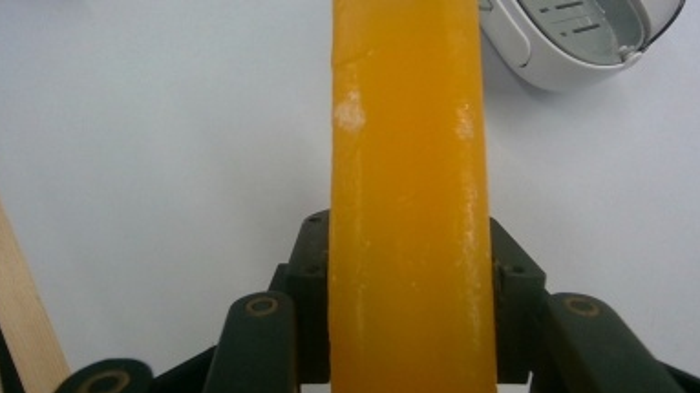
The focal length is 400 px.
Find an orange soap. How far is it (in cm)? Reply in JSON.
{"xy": [410, 282], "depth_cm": 7.3}
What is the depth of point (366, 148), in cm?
7.7
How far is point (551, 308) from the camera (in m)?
0.070
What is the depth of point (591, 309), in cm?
7.0
